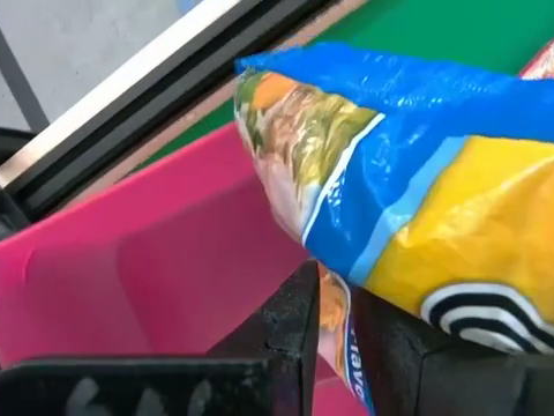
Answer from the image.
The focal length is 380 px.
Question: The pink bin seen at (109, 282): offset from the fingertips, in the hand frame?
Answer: Left 11.2 cm / down 4.7 cm / forward 7.6 cm

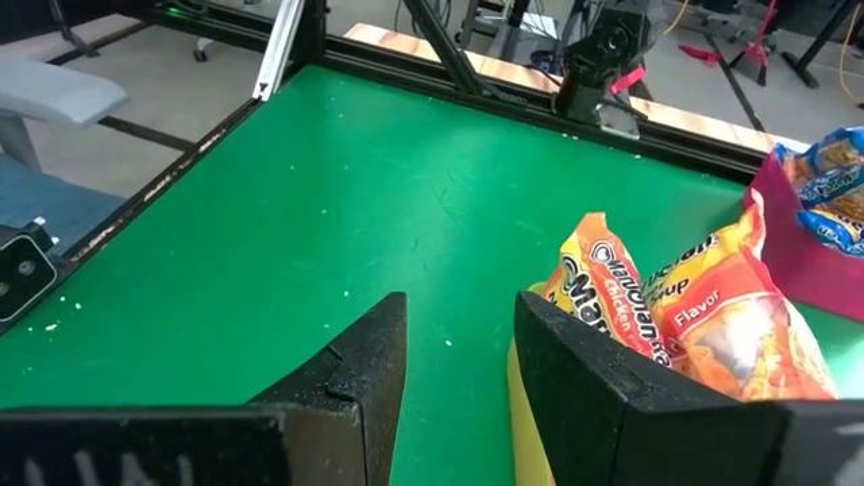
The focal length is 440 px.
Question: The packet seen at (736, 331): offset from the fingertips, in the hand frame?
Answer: Right 11.5 cm / down 4.2 cm / forward 5.8 cm

